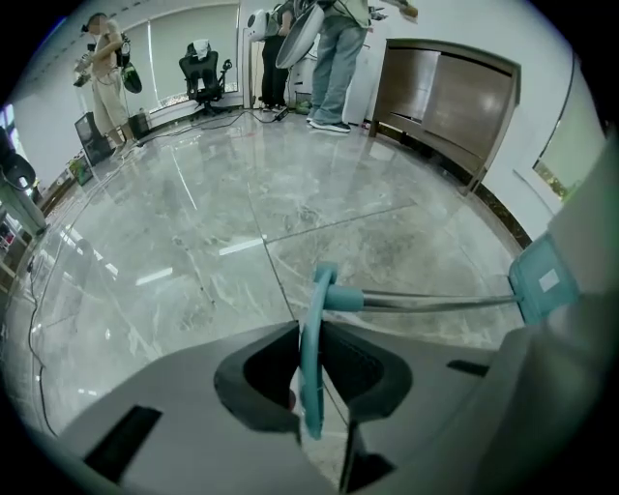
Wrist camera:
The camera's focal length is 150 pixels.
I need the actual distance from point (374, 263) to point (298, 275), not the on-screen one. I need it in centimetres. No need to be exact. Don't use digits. Eleven centimetres.
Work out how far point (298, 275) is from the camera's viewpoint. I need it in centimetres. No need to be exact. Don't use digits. Eighteen centimetres.
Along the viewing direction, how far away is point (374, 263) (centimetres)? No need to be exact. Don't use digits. Twenty-one centimetres.
